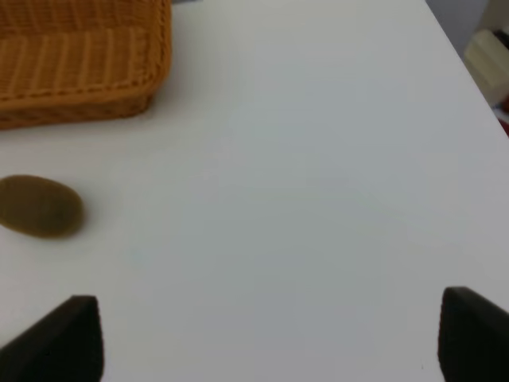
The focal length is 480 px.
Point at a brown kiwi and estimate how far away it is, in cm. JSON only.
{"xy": [40, 207], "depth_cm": 38.4}
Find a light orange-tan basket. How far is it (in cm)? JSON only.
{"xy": [82, 60], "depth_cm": 52.9}
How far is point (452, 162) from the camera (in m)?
0.45
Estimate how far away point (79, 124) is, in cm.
48.4
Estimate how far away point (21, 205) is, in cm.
38.2
